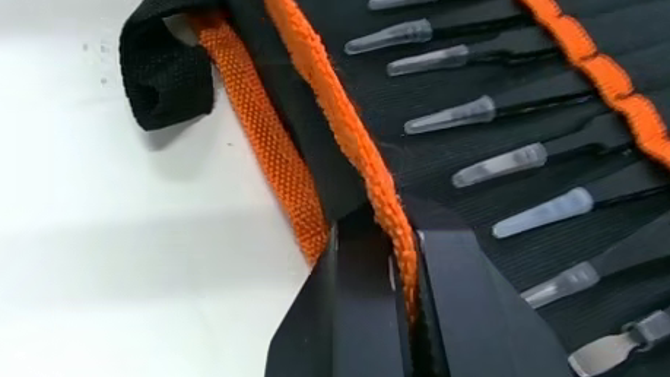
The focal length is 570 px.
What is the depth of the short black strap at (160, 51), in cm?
13.4
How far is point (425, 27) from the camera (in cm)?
15.8
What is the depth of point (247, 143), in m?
0.14
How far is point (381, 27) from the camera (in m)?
0.16
